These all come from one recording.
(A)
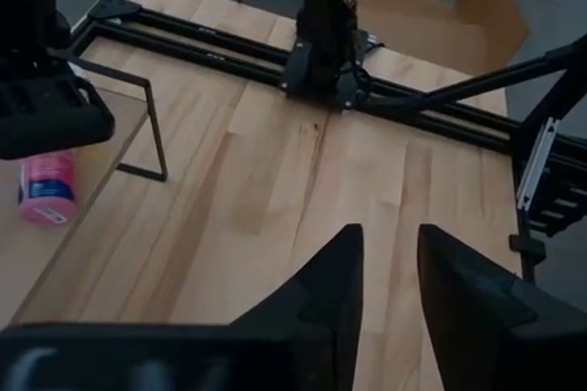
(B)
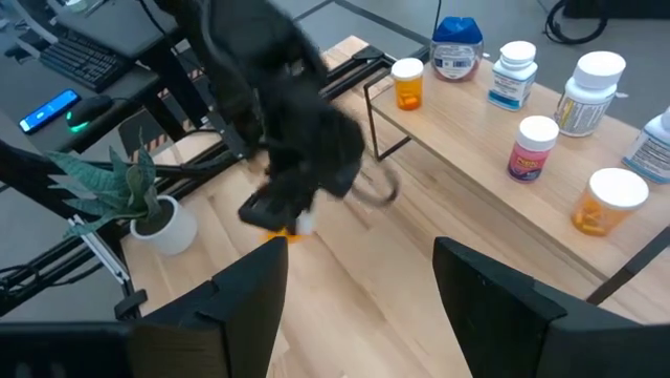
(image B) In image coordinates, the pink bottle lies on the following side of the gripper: right.
